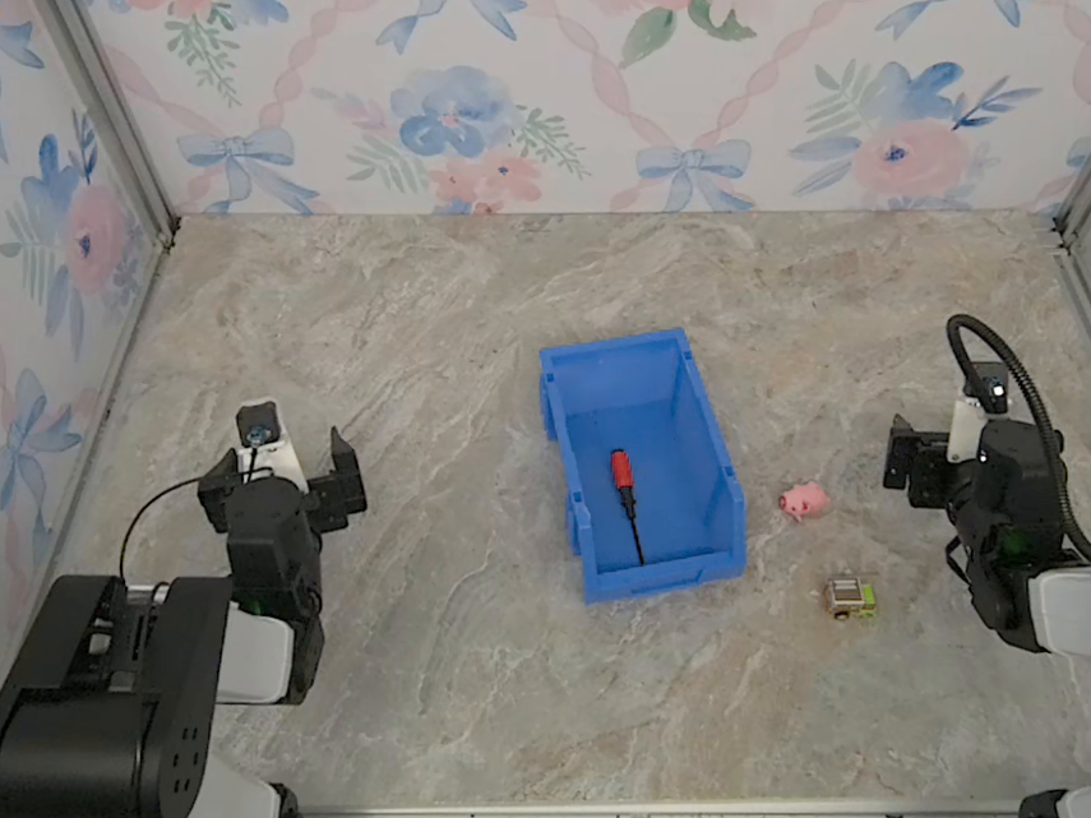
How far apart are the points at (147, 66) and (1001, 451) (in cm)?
96.6
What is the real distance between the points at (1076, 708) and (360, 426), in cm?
74.0
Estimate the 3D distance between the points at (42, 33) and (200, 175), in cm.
25.6
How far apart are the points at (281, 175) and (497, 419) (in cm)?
44.0
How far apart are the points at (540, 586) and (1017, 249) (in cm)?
74.1
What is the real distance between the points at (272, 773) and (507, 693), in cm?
21.1
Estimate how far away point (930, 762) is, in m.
0.823
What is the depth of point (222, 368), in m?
1.081
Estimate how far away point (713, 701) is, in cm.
85.8
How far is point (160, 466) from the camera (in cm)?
100.5
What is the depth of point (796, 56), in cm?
107.7
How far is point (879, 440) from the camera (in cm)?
102.6
